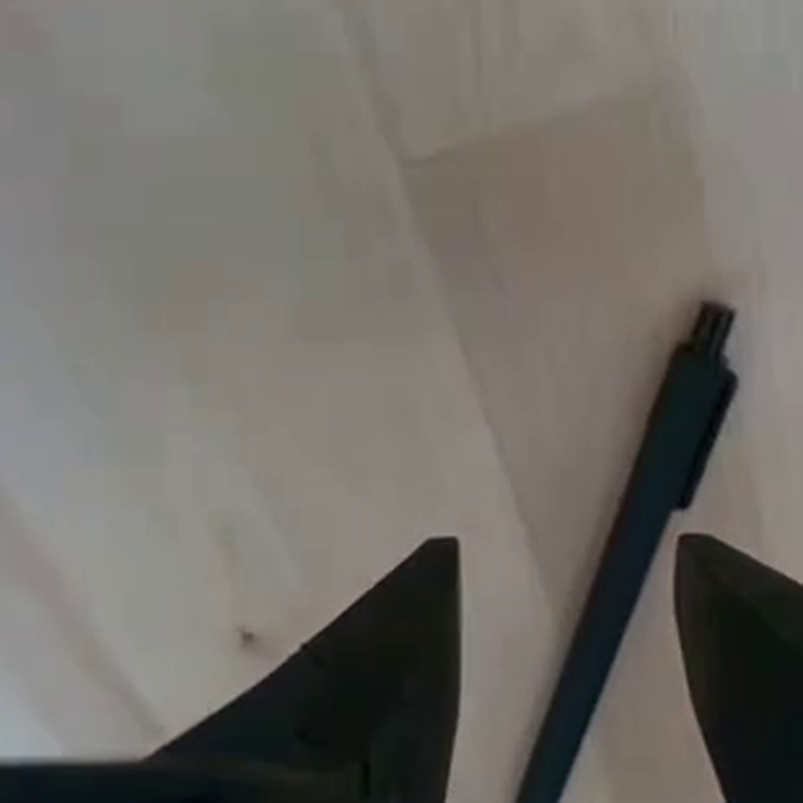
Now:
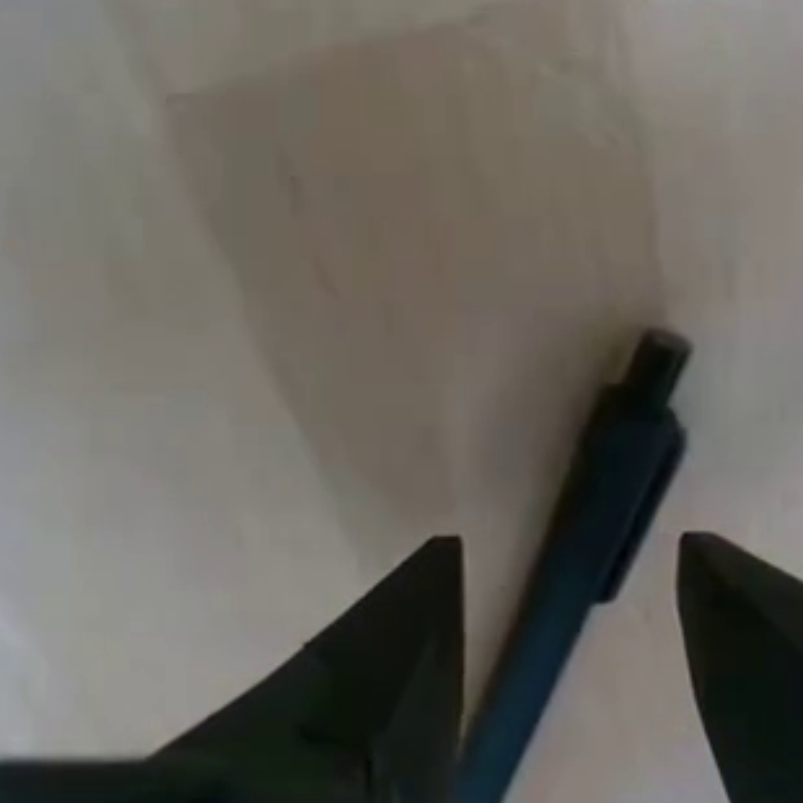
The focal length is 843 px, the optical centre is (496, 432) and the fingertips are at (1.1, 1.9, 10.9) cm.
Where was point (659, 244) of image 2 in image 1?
[712, 245]
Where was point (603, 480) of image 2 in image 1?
[674, 411]
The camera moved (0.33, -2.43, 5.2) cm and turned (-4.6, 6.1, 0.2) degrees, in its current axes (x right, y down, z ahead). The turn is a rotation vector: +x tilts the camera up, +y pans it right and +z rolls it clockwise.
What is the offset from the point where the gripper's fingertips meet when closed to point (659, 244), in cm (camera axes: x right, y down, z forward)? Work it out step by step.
In image 1: (712, 245)
Lens distortion: small
Corrected for the turn = (712, 245) rotated by (4.6, -6.1, -0.2) degrees = (621, 177)
Shift in y = 177 − 244 = -67 px
Pixels from centre = 177 − 432 = -255 px
Depth = (focal length × move down − pixels from centre × move ahead) / shift = (843 × (-2.43) − (-255) × 5.2) / (-67) = (-2048.49 − (-1326)) / (-67) = -722.49 / (-67) = 10.8 cm
Right of the camera = (x − centre x) × depth / focal length = (659 − 496) × 10.8 / 843 = 2.1 cm
Down from the camera = (y − centre y) × depth / focal length = (244 − 432) × 10.8 / 843 = -2.4 cm
From the fingertips = (right, down, depth) − fingertips = (2.1, -2.4, 10.8) − (1.1, 1.9, 10.9) = (1.0, -4.3, -0.1) cm
Between the fingers? no
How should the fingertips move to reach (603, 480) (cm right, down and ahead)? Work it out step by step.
In image 1: (674, 411)
Lens distortion: small
Corrected for the turn = (674, 411) rotated by (4.6, -6.1, -0.2) degrees = (582, 343)
Shift in y = 343 − 480 = -137 px
Pixels from centre = 343 − 432 = -89 px
Depth = (focal length × move down − pixels from centre × move ahead) / shift = (843 × (-2.43) − (-89) × 5.2) / (-137) = (-2048.49 − (-462.8)) / (-137) = -1585.69 / (-137) = 11.6 cm
Right of the camera = (x − centre x) × depth / focal length = (603 − 496) × 11.6 / 843 = 1.5 cm
Down from the camera = (y − centre y) × depth / focal length = (480 − 432) × 11.6 / 843 = 0.7 cm
From the fingertips = (right, down, depth) − fingertips = (1.5, 0.7, 11.6) − (1.1, 1.9, 10.9) = (0.4, -1.2, 0.7) cm
Between the fingers? maybe
